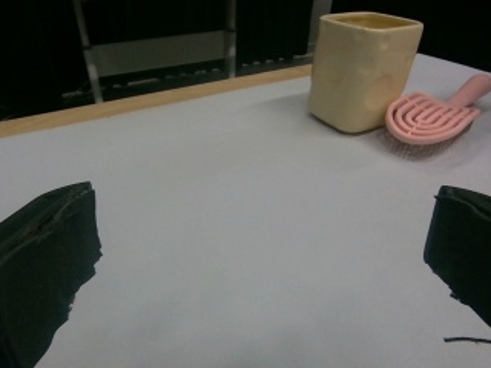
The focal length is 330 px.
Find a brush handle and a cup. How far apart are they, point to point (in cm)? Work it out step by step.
Brush handle: pixel (474, 88), depth ≈ 42.0 cm
Cup: pixel (369, 42), depth ≈ 30.9 cm
Offset in the image plane ≈ 18.2 cm
Depth offset = 42.0 - 30.9 = 11.1 cm
Straight-line distance = √(offset in the image plane² + depth offset²) = √(18.2² + 11.1²) = 21.3 cm
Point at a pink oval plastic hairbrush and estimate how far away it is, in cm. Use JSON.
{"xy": [425, 120], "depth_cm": 33.8}
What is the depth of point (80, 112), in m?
0.439
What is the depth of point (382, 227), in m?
0.254
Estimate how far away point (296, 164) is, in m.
0.324
